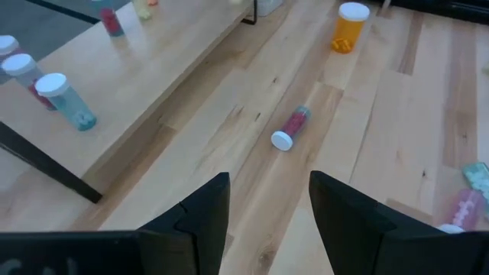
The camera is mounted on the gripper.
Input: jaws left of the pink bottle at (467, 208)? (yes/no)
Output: yes
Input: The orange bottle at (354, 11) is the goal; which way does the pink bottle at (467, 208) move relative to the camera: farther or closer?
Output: farther
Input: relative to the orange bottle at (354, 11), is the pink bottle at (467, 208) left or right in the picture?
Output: right
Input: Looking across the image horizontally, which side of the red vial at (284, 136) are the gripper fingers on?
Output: left
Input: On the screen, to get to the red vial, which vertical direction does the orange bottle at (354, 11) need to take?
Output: down
